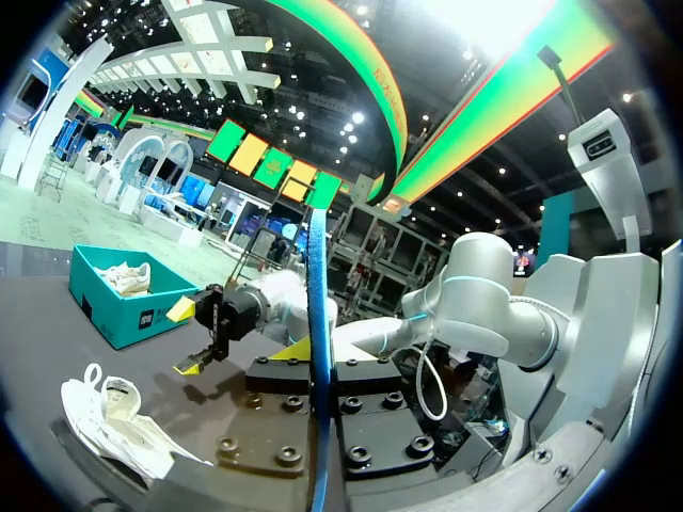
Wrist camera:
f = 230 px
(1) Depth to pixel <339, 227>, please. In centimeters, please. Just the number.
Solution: 229.5
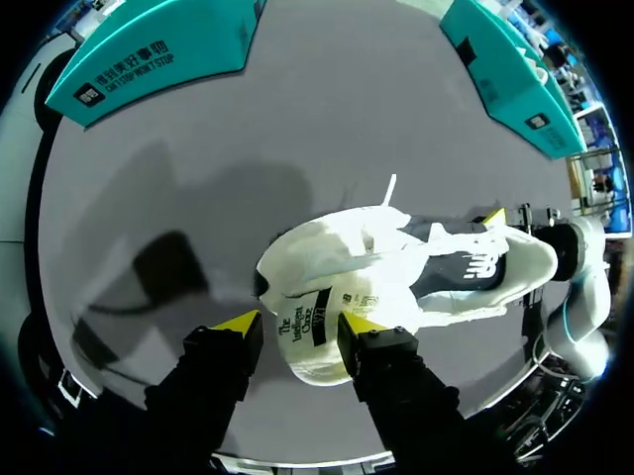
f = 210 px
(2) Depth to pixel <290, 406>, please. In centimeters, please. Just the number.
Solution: 20.1
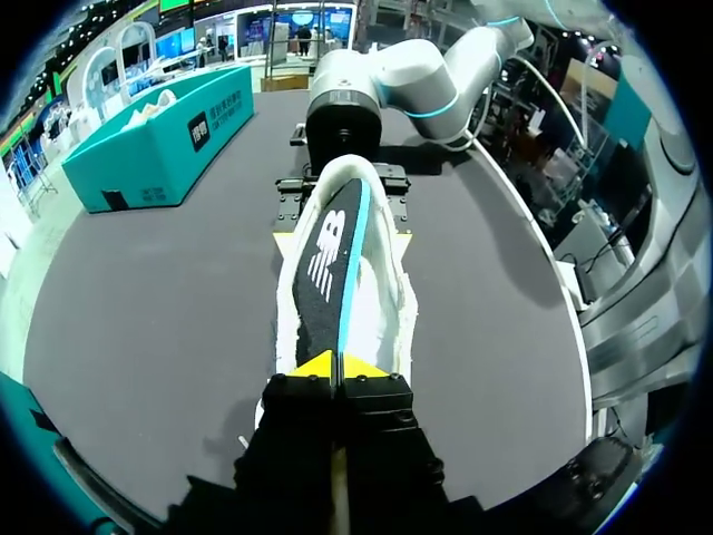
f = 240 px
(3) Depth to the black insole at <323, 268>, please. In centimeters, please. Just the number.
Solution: 14.2
